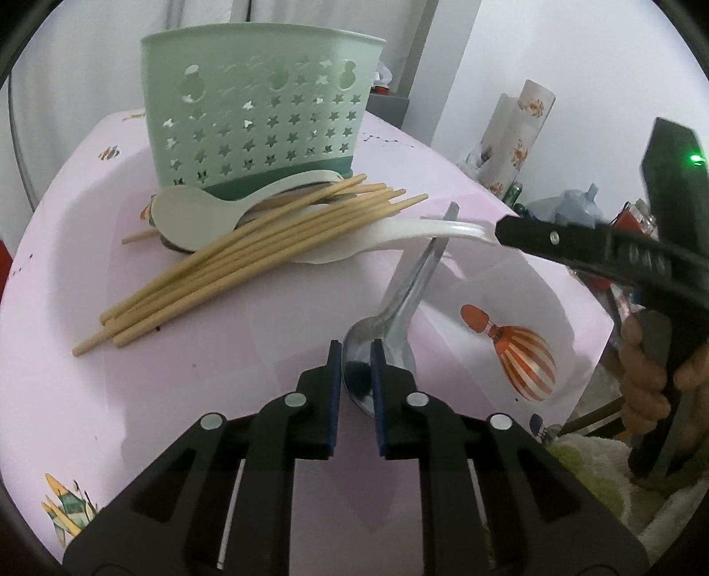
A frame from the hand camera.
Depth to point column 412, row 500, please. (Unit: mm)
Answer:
Approximately 93 mm
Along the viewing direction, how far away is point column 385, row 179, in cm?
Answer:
Approximately 27.1 cm
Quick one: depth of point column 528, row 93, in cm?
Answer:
Approximately 97.8 cm
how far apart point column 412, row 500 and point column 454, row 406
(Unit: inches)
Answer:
Approximately 2.2 in
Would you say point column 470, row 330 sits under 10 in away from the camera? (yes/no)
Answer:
Yes
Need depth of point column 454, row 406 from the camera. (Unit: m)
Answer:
Approximately 0.129 m
